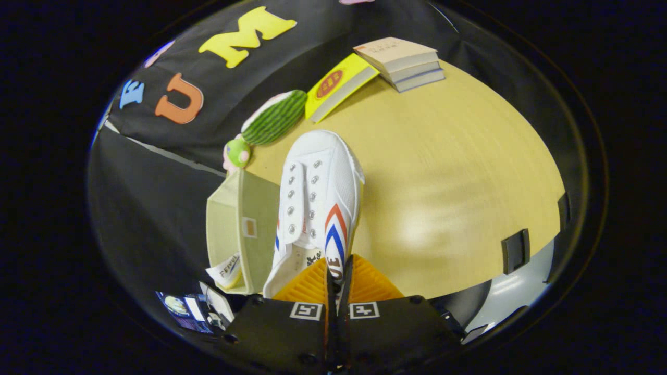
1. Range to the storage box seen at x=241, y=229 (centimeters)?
23.9
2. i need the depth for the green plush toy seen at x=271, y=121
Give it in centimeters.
47.4
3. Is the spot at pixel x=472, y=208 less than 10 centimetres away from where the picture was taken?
nope
